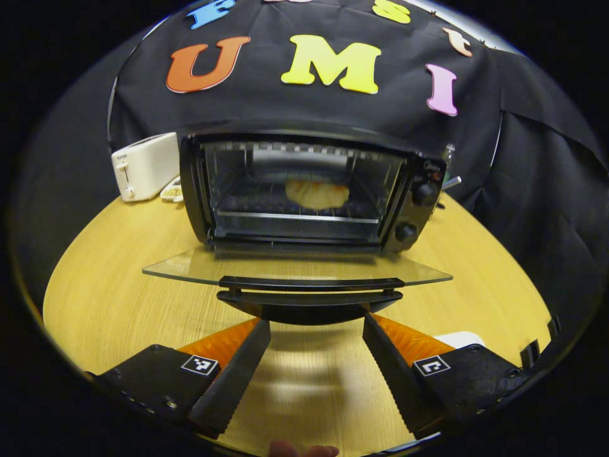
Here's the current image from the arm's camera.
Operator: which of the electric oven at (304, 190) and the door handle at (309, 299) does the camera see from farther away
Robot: the electric oven
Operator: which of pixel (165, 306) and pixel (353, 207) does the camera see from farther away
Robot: pixel (353, 207)
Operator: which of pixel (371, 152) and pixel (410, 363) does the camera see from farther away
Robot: pixel (371, 152)
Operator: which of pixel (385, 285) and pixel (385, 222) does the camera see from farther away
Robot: pixel (385, 222)
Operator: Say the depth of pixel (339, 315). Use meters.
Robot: approximately 0.120 metres
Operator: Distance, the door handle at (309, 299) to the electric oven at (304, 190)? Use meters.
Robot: approximately 0.191 metres
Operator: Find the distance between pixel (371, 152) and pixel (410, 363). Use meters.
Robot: approximately 0.218 metres
